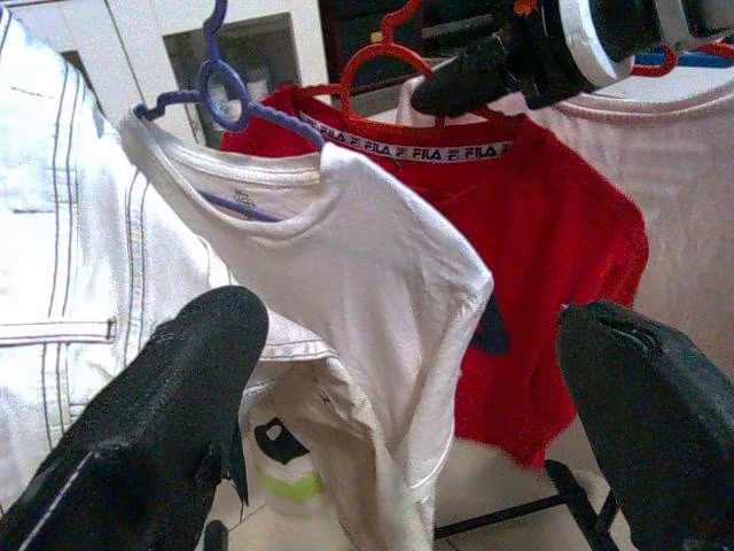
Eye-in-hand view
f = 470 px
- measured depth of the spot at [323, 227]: 29.6 cm
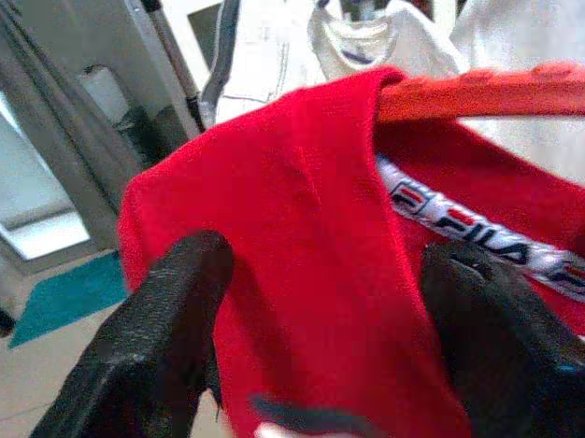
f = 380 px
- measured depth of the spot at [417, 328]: 8.9 cm
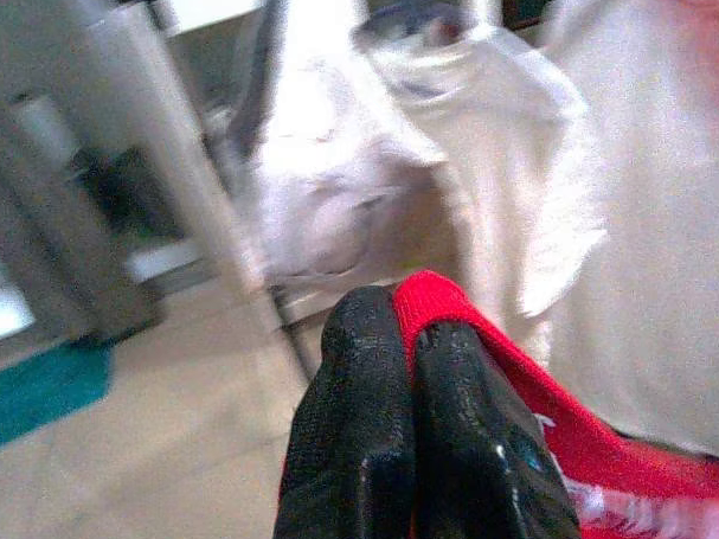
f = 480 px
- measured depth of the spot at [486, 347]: 8.4 cm
